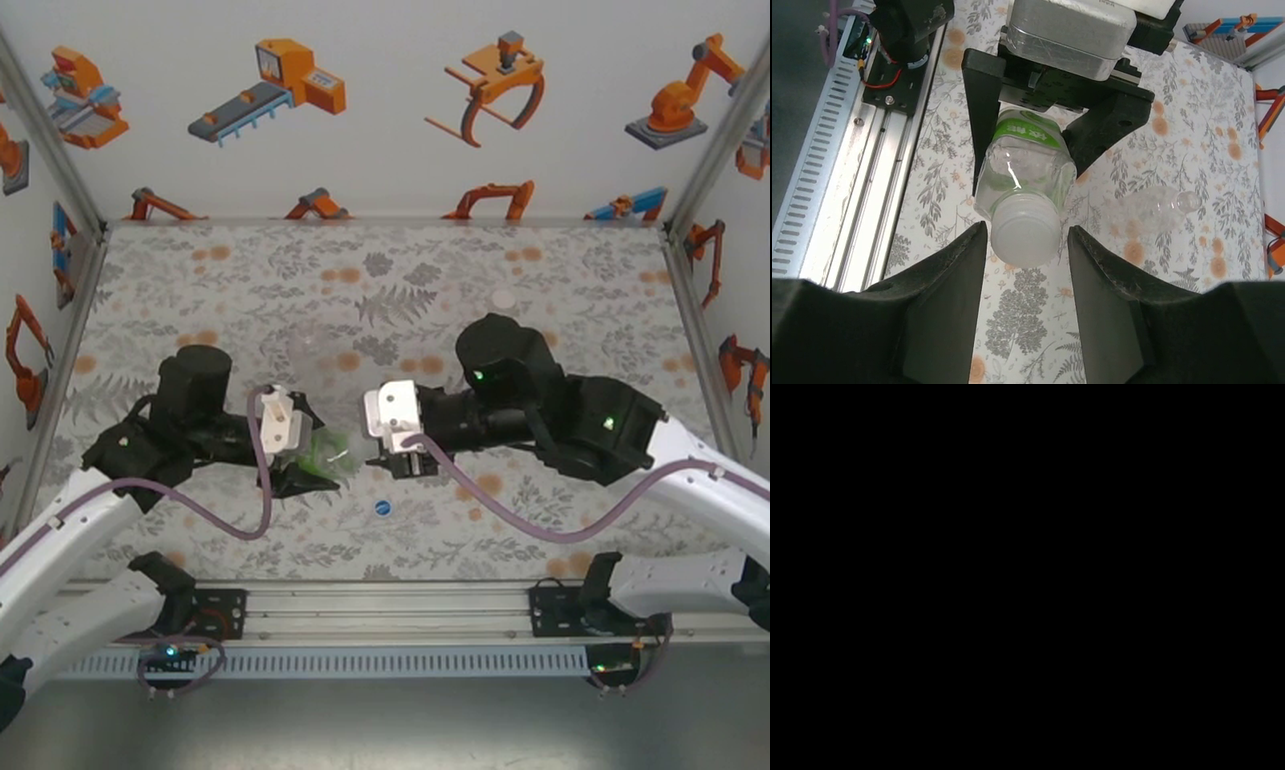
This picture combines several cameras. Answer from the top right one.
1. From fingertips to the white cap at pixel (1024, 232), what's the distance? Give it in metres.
0.008 m.
